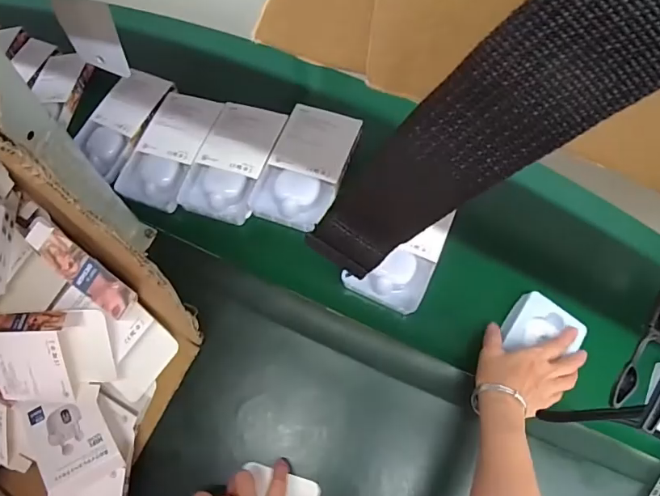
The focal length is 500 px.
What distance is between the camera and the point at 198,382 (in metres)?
0.54

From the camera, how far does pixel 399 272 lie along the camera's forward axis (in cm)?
54.9

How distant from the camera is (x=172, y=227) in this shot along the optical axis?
0.58 meters

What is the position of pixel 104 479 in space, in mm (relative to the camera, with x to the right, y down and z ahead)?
(-234, 209, 416)

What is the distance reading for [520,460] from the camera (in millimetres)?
371

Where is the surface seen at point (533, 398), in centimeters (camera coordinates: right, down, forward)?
(20.6, 15.2, 45.9)

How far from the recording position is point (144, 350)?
19.64 inches

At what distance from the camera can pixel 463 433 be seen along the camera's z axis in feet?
1.69

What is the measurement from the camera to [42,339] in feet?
1.33

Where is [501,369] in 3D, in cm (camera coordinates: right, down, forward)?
(17.3, 12.1, 47.2)

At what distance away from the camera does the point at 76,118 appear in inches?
25.22

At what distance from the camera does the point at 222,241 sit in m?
0.58
